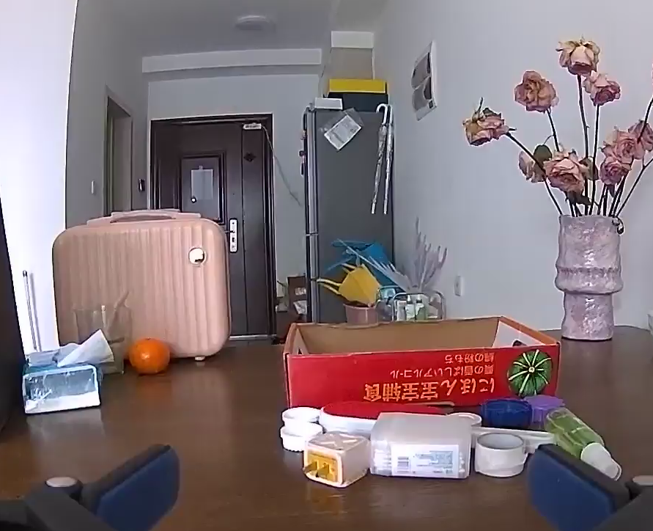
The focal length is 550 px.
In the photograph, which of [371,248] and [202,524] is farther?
[371,248]

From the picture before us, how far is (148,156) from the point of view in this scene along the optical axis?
497.7 centimetres

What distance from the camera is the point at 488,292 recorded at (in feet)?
6.654

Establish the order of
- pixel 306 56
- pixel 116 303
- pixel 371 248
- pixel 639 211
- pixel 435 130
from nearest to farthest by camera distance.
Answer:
pixel 116 303 < pixel 639 211 < pixel 435 130 < pixel 371 248 < pixel 306 56

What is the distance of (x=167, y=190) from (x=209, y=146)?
57.1 cm

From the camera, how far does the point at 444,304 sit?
2.572 meters

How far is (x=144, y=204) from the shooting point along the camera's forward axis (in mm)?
4850

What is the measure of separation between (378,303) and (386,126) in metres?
1.301

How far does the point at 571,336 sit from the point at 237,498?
793 mm

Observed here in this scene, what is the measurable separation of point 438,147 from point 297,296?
2.236 meters

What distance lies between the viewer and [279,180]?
5132mm

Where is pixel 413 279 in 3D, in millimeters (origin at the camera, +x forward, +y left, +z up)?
(3089, -494, -79)

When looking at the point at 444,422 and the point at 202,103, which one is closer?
the point at 444,422

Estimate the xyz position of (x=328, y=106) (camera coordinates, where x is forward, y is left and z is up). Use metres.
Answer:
(3.464, -0.007, 1.032)

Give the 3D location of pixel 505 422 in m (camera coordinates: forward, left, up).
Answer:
(0.518, -0.181, -0.157)

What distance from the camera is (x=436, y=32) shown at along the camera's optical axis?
8.158 feet

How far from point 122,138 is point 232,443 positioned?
4254 millimetres

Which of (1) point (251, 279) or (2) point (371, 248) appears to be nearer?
(2) point (371, 248)

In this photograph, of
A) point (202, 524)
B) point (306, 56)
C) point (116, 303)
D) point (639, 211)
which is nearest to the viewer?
point (202, 524)

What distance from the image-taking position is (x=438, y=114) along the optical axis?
2.538 meters

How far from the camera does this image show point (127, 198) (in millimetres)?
4377

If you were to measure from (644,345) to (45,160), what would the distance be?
9.852 feet

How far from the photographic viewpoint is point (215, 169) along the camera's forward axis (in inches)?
199.86
